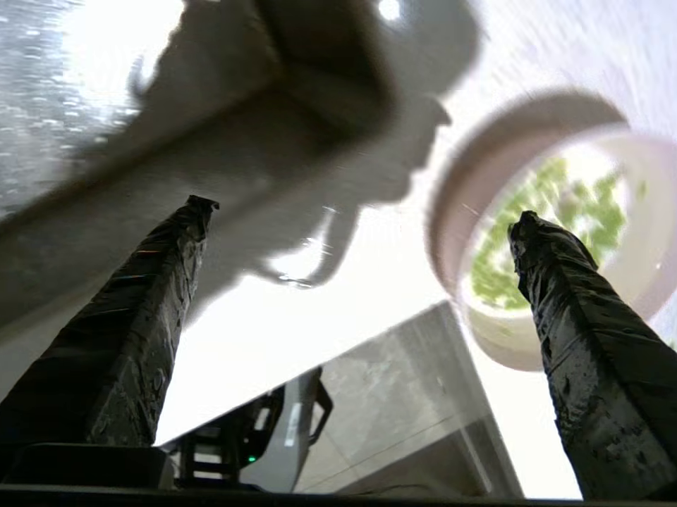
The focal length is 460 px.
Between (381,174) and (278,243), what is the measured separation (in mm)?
62

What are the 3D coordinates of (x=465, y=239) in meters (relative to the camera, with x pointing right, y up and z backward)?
(0.065, 0.007, -0.242)

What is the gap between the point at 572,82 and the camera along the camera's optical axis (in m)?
0.24

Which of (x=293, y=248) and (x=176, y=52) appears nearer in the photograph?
(x=293, y=248)

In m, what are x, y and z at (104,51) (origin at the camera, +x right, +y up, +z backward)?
(-0.175, 0.152, -0.334)

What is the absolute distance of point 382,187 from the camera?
234 mm

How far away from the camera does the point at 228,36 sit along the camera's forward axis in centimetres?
34.9

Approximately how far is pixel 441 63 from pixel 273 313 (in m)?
0.15

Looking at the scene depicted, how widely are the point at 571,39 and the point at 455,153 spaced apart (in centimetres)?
7.6

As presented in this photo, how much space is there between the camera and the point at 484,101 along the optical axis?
0.23m

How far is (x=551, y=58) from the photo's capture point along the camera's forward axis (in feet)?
0.76

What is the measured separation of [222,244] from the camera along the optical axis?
223mm

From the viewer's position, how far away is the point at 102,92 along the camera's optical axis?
34.5 centimetres

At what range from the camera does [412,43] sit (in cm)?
20.9

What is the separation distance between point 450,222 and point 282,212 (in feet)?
0.30

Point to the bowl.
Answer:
(671,232)

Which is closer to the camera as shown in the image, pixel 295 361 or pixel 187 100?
pixel 295 361
